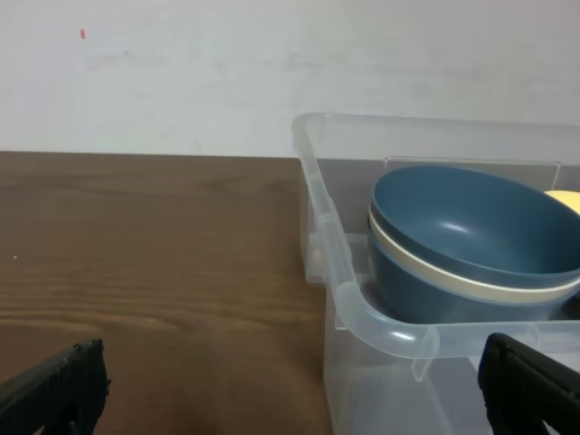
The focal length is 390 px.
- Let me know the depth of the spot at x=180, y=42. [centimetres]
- 53 cm.
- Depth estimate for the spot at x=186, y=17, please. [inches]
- 20 in.
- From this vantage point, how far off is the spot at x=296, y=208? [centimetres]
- 49 cm.
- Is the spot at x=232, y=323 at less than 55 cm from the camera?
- Yes.
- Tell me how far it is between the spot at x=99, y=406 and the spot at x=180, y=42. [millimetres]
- 530 mm.
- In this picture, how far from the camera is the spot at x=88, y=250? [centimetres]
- 39 cm.
